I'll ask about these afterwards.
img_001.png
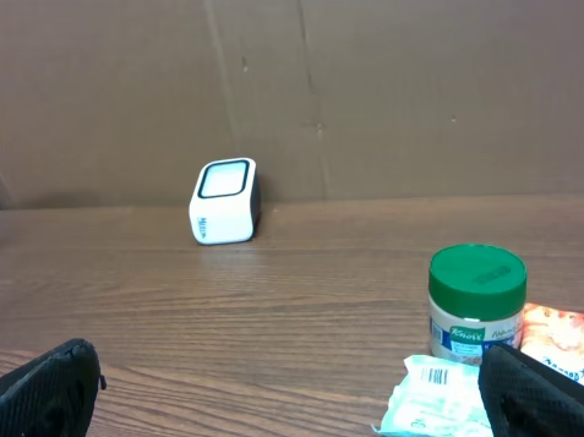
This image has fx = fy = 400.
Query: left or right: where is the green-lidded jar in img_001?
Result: Right.
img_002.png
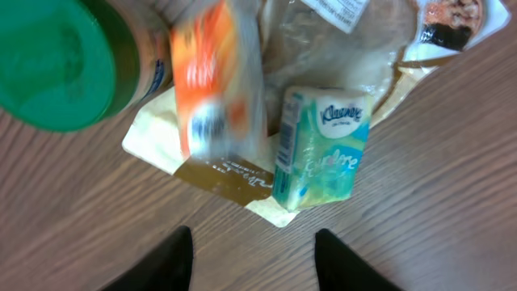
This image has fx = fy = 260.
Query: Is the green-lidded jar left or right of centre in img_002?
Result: Left.
